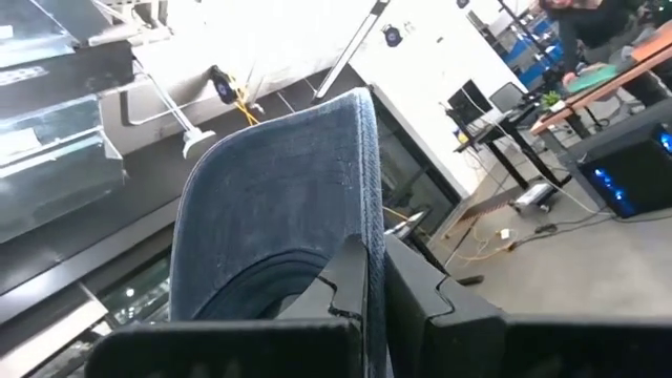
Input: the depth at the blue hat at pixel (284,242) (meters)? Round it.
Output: 0.15 m
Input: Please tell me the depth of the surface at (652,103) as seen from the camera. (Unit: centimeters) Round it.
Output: 220 cm
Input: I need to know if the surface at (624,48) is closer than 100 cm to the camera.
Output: no
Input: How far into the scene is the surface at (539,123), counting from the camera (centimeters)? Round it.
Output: 268 cm
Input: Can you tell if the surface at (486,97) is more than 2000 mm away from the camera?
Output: yes
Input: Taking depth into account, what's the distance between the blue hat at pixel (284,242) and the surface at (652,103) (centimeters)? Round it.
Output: 295 cm
